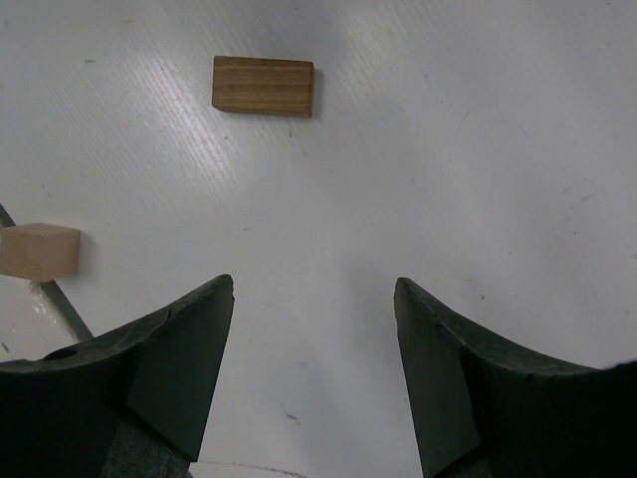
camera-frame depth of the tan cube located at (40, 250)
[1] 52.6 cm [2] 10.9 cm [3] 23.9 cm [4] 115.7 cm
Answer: [3]
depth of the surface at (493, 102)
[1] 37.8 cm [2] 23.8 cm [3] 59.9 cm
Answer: [2]
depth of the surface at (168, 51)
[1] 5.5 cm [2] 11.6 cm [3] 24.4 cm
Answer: [3]
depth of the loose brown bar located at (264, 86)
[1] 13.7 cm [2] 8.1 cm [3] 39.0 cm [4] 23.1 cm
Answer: [4]
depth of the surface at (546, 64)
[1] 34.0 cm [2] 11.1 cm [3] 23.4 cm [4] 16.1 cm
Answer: [3]
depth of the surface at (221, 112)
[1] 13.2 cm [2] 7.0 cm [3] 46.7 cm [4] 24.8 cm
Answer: [4]
